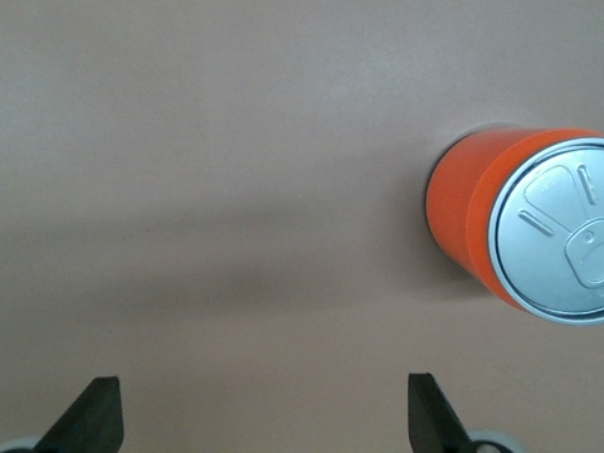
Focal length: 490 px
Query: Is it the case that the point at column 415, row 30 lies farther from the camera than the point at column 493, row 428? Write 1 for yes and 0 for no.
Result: 0
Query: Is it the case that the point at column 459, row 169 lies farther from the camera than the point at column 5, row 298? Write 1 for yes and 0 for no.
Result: 0
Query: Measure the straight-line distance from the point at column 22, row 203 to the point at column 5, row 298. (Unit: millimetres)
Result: 137 millimetres
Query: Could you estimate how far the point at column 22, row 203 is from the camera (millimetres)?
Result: 633 millimetres
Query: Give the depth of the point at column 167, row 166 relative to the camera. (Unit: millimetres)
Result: 620 millimetres
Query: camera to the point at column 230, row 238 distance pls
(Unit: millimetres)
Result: 638 millimetres
